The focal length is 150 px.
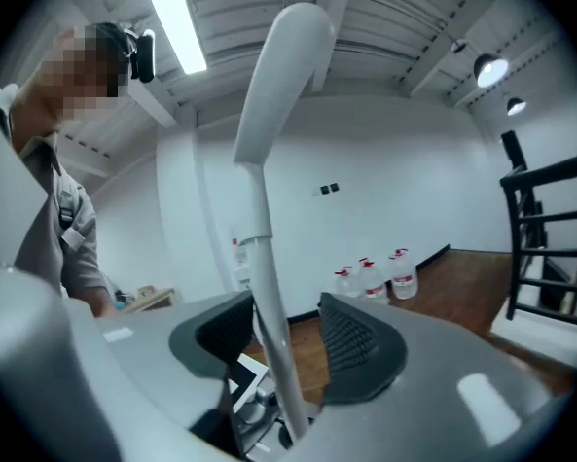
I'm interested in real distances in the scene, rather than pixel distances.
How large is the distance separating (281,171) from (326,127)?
0.830 metres

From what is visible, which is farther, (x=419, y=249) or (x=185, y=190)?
(x=419, y=249)

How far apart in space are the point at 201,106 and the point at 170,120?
56.9cm

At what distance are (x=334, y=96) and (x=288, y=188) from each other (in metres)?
1.513

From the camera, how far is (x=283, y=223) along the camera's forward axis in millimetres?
1580

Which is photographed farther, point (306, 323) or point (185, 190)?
point (306, 323)

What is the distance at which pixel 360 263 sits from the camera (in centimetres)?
152.8

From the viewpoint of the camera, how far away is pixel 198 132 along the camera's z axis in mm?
1495

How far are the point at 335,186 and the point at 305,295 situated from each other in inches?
50.28

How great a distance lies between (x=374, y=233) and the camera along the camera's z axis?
159.7 cm

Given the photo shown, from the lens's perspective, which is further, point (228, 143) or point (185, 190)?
point (228, 143)

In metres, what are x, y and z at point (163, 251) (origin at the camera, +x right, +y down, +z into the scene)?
(-1.595, 0.286, 1.555)

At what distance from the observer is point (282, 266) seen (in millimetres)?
1580

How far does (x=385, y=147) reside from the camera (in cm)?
158.8

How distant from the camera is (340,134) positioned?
61.78 inches

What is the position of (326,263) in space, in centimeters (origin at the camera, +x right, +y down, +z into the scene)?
(41.8, 35.8, 158.7)

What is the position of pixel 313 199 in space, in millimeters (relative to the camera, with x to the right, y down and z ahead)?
(280, -343, 1583)

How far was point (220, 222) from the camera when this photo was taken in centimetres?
155.7

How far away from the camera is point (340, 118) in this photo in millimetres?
1557

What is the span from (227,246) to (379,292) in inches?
67.03

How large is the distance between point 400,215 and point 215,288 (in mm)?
2292
